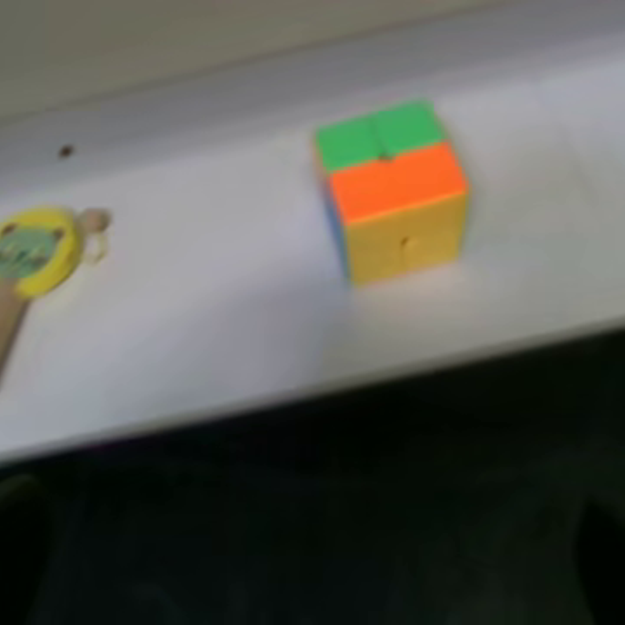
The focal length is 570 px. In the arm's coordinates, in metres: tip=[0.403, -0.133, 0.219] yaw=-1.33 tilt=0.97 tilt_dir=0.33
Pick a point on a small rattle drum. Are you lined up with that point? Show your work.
Small rattle drum: at (11, 287)
Where the gripper would land if lowered straight down: (375, 566)
Error right in the picture ≈ -0.165 m
Error up in the picture ≈ 0.113 m
Picture right, in the arm's axes = (cos(yaw), sin(yaw)) = (cos(-1.33), sin(-1.33)) = (0.238, -0.971)
Picture up, in the arm's axes = (-sin(yaw), cos(yaw)) = (0.971, 0.238)
Move = error right × picture right + error up × picture up = -0.165 × (0.238, -0.971) + 0.113 × (0.971, 0.238) = (0.070, 0.187) m
Target = tip + move = (0.403, -0.133) + (0.070, 0.187) = (0.473, 0.054) m
Length of the move = √(0.070² + 0.187²) = 0.200 m
Lined up (within 0.02 m)? 0.200 ≥ 0.02, so no
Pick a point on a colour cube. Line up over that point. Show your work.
Colour cube: at (396, 188)
Where the gripper would land if lowered straight down: (375, 566)
Error right in the picture ≈ 0.017 m
Error up in the picture ≈ 0.128 m
Picture right, in the arm's axes = (cos(yaw), sin(yaw)) = (cos(-1.33), sin(-1.33)) = (0.238, -0.971)
Picture up, in the arm's axes = (-sin(yaw), cos(yaw)) = (0.971, 0.238)
Move = error right × picture right + error up × picture up = 0.017 × (0.238, -0.971) + 0.128 × (0.971, 0.238) = (0.128, 0.014) m
Target = tip + move = (0.403, -0.133) + (0.128, 0.014) = (0.531, -0.119) m
Length of the move = √(0.128² + 0.014²) = 0.129 m
Already lined up (within 0.02 m)? 0.129 ≥ 0.02, so no
